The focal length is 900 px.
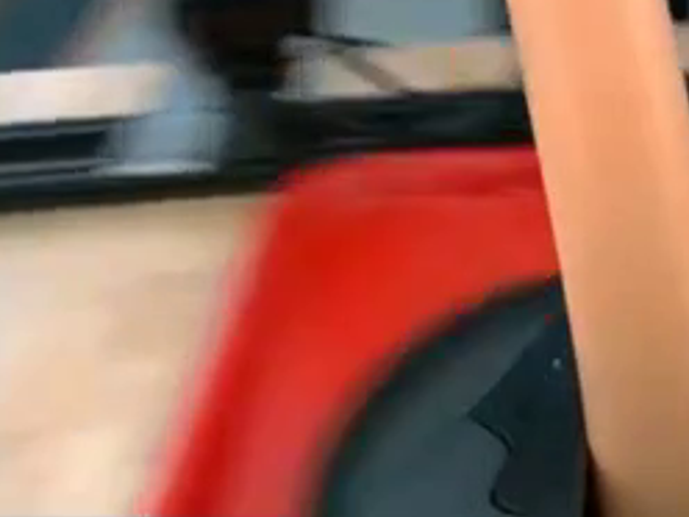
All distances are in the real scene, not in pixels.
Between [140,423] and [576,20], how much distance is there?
0.389 m

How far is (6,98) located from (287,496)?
16.39 inches

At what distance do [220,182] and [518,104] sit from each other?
0.181m

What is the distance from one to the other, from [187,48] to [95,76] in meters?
0.191

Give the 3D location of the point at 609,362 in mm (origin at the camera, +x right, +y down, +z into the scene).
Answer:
(21, 8, 68)

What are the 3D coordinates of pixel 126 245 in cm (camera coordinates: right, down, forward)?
(-11.6, -0.8, 53.7)

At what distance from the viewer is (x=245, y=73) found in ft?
1.781

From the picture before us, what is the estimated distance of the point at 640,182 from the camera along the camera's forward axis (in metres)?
0.067

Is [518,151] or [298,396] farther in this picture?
[518,151]

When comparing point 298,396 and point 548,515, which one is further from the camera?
point 298,396

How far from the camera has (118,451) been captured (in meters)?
0.420

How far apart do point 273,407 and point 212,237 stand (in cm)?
14.2

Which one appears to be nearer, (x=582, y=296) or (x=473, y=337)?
(x=582, y=296)

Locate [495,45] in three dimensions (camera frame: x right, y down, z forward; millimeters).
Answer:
(110, -156, 646)

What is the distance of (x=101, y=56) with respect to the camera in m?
2.630

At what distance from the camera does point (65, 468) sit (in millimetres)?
419

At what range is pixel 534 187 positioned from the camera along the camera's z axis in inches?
19.92

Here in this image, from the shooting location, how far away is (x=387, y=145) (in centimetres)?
54.3

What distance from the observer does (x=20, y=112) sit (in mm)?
659

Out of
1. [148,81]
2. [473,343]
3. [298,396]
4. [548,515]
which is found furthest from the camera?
[148,81]

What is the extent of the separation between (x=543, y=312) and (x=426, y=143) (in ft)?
0.583

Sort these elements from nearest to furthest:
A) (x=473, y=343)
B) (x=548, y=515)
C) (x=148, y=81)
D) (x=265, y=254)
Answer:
(x=548, y=515) → (x=473, y=343) → (x=265, y=254) → (x=148, y=81)

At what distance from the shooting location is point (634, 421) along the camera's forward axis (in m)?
0.068
